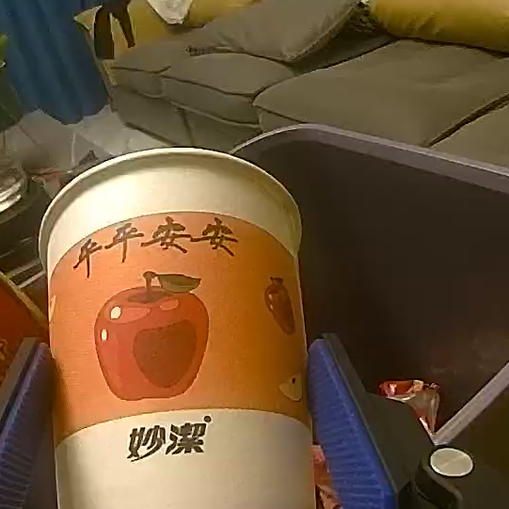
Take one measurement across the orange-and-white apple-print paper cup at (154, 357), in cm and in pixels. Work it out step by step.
Physical span: about 4.9 cm
Edge pixels: (55, 364), (305, 348)
Span in the image = sqrt((305 - 55)^2 + (364 - 348)^2) = 251 px
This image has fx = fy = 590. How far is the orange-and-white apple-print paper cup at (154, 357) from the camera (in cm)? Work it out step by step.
Depth = focal length * physical span / span in the image = 590 * 4.9 / 251 = 11.5 cm
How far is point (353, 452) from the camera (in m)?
0.084
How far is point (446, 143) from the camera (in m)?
0.953
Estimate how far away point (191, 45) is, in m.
2.138
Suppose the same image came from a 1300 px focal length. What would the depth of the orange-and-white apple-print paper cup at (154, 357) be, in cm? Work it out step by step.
Depth = focal length * physical span / span in the image = 1300 * 4.9 / 251 = 25.4 cm
